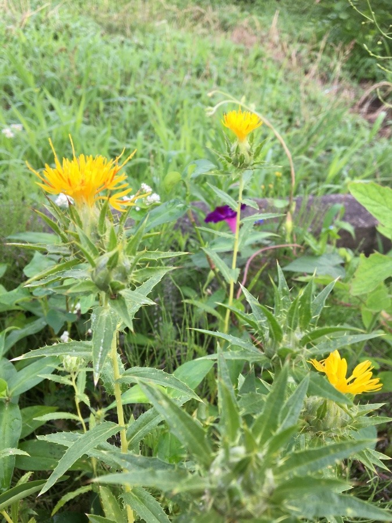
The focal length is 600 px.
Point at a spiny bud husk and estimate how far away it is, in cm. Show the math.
Location: (325, 416)
Edge pixels: (305, 405), (346, 426)
Size in the image = √((346 - 305)² + (426 - 405)²) = 46 px
Actual size ≈ 2.4 cm
Distance from the camera = focal length × actual size / size in the image = 600 × 2.4 / 46 = 31.3 cm
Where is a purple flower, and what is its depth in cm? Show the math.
Location: (224, 215)
Edge pixels: (205, 217), (244, 208)
Size in the image = √((244 - 205)² + (217 - 208)²) = 40 px
Actual size ≈ 4.0 cm
Distance from the camera = focal length × actual size / size in the image = 600 × 4.0 / 40 = 60.0 cm
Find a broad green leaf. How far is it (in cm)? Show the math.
Location: (157, 480)
Edge pixels: (94, 478), (208, 483)
Size in the image = √((208 - 94)² + (483 - 478)²) = 114 px
Actual size ≈ 4.2 cm
Distance from the camera = focal length × actual size / size in the image = 600 × 4.2 / 114 = 22.1 cm
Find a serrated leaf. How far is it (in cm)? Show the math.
Location: (319, 457)
Edge pixels: (276, 471), (370, 441)
Size in the image = √((370 - 276)² + (471 - 441)²) = 99 px
Actual size ≈ 3.7 cm
Distance from the camera = focal length × actual size / size in the image = 600 × 3.7 / 99 = 22.4 cm
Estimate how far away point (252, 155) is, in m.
0.438
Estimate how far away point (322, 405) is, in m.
0.305
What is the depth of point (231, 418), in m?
0.231
